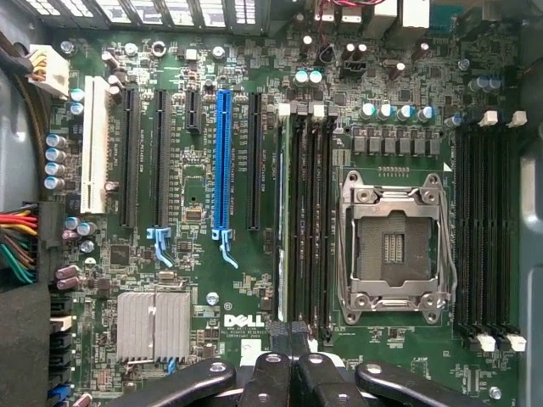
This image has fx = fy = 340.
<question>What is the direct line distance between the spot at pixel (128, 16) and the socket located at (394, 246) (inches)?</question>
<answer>9.1 inches</answer>
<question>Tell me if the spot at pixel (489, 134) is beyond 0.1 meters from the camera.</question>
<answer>Yes</answer>
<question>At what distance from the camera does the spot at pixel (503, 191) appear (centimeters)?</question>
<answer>23.1 centimeters</answer>
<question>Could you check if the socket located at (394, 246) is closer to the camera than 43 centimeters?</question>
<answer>Yes</answer>
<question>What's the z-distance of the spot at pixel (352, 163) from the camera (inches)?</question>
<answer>9.1 inches</answer>
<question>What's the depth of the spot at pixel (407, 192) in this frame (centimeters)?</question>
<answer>22.9 centimeters</answer>
